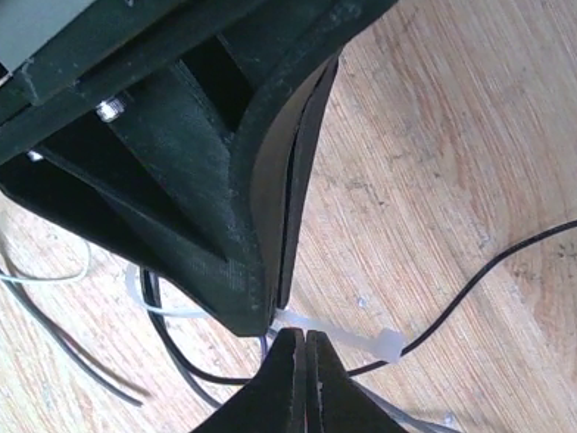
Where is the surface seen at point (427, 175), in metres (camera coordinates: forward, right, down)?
(0.242, 0.058, -0.017)

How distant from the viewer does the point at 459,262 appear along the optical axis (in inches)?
9.65

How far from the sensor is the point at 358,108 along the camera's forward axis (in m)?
0.242

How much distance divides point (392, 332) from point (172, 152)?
16.6 cm

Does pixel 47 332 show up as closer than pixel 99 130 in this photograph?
No

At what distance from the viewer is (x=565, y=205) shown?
0.237 meters

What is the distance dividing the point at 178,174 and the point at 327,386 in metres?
0.052

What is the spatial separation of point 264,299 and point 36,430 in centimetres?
19.4

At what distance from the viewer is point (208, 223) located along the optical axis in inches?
5.08

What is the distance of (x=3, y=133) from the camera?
10.7 cm

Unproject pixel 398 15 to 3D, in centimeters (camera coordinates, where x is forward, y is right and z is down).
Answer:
(23.5, 4.4, -7.9)

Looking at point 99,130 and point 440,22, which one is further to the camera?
point 440,22

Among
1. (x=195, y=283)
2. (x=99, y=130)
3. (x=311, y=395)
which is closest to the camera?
(x=311, y=395)

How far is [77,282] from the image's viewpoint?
0.868 ft

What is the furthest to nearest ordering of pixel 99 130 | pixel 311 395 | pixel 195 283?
1. pixel 195 283
2. pixel 99 130
3. pixel 311 395

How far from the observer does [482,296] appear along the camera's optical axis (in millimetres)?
246

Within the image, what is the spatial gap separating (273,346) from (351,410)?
0.040 meters

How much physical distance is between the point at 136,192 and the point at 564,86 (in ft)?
0.608

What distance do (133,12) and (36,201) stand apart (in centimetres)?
6.8

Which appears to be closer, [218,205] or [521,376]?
[218,205]

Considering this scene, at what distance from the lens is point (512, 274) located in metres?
0.243

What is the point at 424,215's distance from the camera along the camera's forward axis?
0.244 meters

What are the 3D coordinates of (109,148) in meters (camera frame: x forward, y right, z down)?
(0.119, -0.035, -0.013)
